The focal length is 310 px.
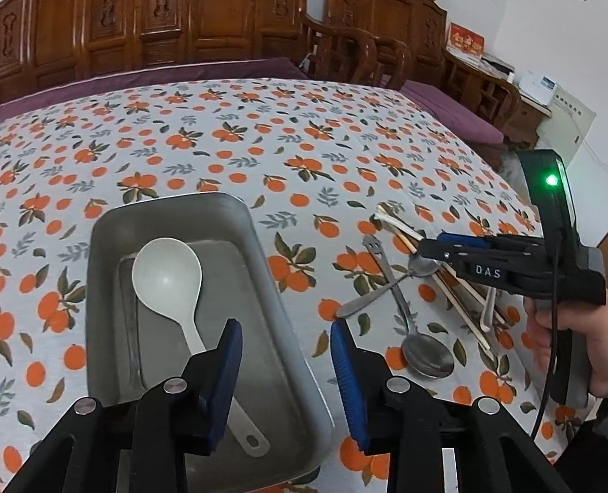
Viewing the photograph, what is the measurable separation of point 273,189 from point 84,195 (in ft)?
0.73

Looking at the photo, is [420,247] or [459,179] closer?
[420,247]

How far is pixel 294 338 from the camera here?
6.74 inches

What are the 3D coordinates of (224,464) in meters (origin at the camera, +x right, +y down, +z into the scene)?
(-0.048, 0.136, 0.152)

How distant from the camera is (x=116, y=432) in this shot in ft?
0.19

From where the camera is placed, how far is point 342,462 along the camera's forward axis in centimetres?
16.5

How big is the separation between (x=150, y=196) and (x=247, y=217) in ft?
0.47

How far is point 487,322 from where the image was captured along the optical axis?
0.26m

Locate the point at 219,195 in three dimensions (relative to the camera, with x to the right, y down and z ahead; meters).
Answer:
(-0.067, -0.041, 0.237)

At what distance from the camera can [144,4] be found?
2.599 ft

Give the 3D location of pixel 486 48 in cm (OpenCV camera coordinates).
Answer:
(121.6, -129.7, 144.2)

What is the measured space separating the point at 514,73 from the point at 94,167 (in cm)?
218.2

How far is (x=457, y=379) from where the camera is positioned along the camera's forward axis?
0.720 ft

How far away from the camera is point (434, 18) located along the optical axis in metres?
1.19

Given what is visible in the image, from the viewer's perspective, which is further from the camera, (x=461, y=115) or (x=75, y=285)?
(x=461, y=115)

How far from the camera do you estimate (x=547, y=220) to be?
0.539 ft

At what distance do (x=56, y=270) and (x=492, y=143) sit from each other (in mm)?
1373

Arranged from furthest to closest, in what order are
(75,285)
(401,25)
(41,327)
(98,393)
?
(401,25) → (75,285) → (41,327) → (98,393)

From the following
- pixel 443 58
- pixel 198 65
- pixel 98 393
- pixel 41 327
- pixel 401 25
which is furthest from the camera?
pixel 443 58

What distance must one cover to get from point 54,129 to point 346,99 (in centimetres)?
57.4

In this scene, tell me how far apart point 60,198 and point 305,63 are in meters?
1.06

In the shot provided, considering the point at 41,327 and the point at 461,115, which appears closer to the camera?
the point at 41,327

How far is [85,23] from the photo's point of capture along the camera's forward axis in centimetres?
72.7
